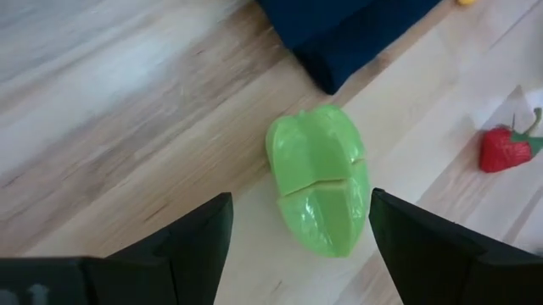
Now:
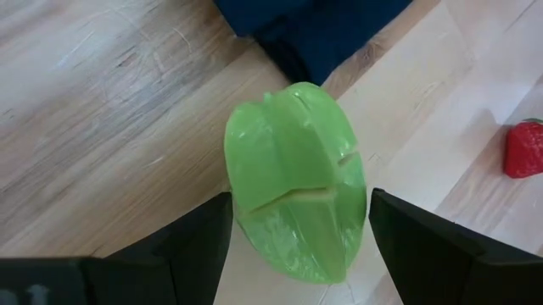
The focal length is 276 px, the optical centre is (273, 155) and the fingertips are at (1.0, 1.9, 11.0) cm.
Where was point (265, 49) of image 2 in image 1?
[298, 58]
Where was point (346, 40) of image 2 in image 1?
[361, 53]
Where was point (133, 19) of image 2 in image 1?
[205, 28]
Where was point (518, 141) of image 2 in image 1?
[491, 143]
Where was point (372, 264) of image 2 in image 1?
[366, 240]
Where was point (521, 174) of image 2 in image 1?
[493, 169]
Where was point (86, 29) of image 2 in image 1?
[170, 35]
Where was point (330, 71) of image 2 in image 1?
[347, 77]
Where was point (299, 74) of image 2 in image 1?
[325, 79]
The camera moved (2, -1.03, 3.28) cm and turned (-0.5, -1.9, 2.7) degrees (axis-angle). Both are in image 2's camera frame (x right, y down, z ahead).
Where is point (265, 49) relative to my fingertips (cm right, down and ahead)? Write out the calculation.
Same point in image 1: (298, 58)
Lens distortion: small
With the camera's turn undone = (298, 58) rotated by (0.5, 1.9, -2.7) degrees = (303, 54)
Shift in x = 303 - 265 = 38 px
Pixels from centre = 303 - 273 = 30 px
Depth = (focal length * move right - pixels from centre * move ahead) / shift = (276 * 2 - 30 * 3.28) / 38 = (552 - 98.4) / 38 = 453.6 / 38 = 11.9 cm
Right of the camera = (x - centre x) * depth / focal length = (265 - 273) * 11.9 / 276 = -0.3 cm
Down from the camera = (y - centre y) * depth / focal length = (49 - 155) * 11.9 / 276 = -4.6 cm
Offset = (right, down, depth) - fingertips = (-0.3, -4.6, 11.9) - (1.0, 1.9, 11.0) = (-1.3, -6.5, 0.9) cm
Between the fingers? no
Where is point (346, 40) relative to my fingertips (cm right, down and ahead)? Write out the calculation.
Same point in image 1: (361, 53)
Lens distortion: small
With the camera's turn undone = (361, 53) rotated by (0.5, 1.9, -2.7) degrees = (366, 45)
Shift in x = 366 - 346 = 20 px
Pixels from centre = 366 - 273 = 93 px
Depth = (focal length * move right - pixels from centre * move ahead) / shift = (276 * 2 - 93 * 3.28) / 20 = (552 - 305.04) / 20 = 246.96 / 20 = 12.3 cm
Right of the camera = (x - centre x) * depth / focal length = (346 - 273) * 12.3 / 276 = 3.3 cm
Down from the camera = (y - centre y) * depth / focal length = (40 - 155) * 12.3 / 276 = -5.1 cm
Offset = (right, down, depth) - fingertips = (3.3, -5.1, 12.3) - (1.0, 1.9, 11.0) = (2.3, -7.0, 1.3) cm
Between the fingers? no
